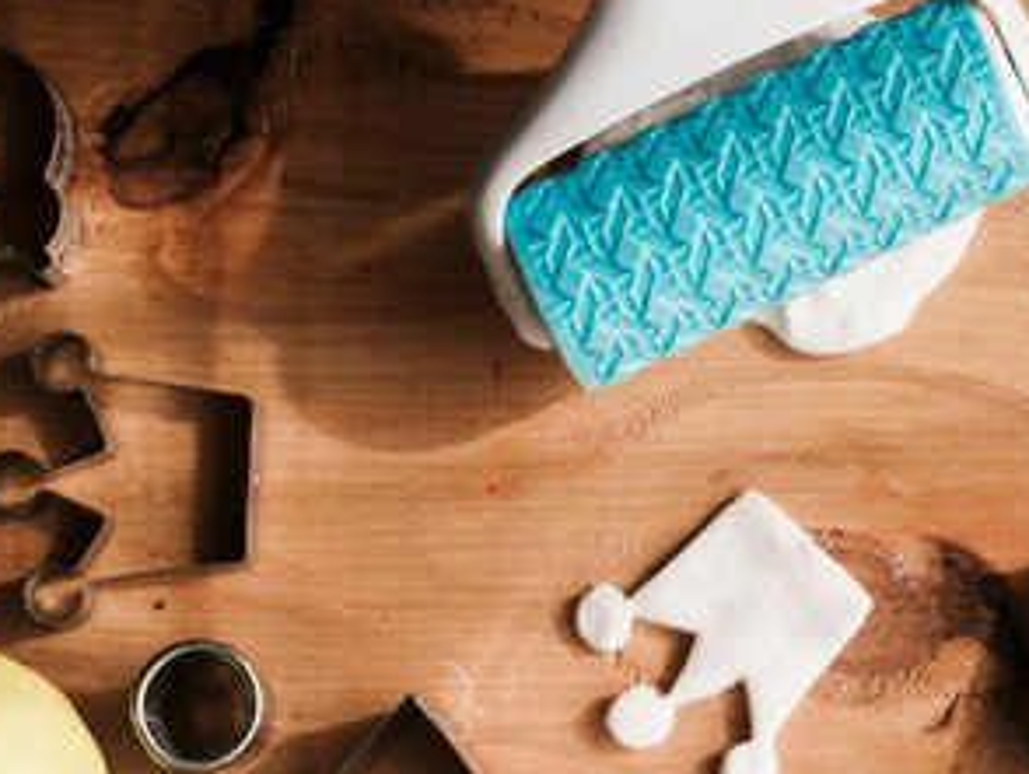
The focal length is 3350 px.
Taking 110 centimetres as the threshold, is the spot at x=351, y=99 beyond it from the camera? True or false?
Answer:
false
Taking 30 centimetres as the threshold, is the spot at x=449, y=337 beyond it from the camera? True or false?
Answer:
true
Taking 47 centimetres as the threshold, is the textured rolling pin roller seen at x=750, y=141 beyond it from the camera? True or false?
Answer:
true
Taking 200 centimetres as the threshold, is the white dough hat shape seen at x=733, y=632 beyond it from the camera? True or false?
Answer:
false
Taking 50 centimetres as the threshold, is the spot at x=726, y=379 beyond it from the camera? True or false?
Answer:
true
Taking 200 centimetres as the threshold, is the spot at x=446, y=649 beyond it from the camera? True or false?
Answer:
false
